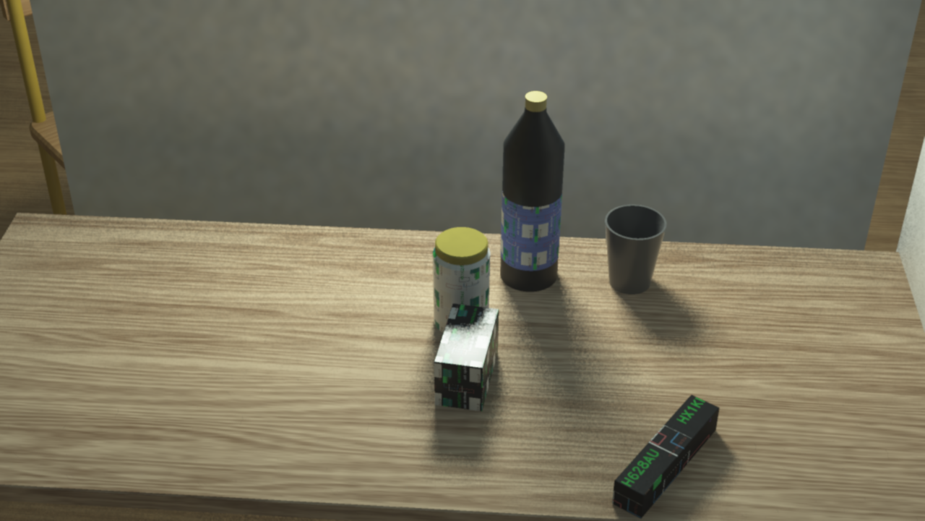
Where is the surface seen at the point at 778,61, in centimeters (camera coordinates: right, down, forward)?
(51.8, -32.5, 215.7)

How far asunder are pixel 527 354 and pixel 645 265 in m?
0.230

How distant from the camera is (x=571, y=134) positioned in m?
2.268

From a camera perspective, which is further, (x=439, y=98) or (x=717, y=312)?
(x=439, y=98)

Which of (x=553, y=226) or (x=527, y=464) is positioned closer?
(x=527, y=464)

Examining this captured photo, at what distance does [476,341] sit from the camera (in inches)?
69.75

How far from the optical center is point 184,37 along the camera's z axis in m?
2.209

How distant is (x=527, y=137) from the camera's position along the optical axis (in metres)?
1.842

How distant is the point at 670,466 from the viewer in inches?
64.62

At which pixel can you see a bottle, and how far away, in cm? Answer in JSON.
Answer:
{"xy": [532, 199], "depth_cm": 188.4}

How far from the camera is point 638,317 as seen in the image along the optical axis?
1.937 meters

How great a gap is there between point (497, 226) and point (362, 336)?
1.846 ft

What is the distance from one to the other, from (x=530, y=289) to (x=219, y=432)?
52.1 centimetres

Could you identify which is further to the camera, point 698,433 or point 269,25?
point 269,25

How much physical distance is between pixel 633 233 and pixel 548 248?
0.144 m

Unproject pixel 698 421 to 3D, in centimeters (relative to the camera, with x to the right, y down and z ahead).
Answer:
(30.5, 20.8, 170.1)

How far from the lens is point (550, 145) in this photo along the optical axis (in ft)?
6.062

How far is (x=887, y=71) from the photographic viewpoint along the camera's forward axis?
7.066 feet
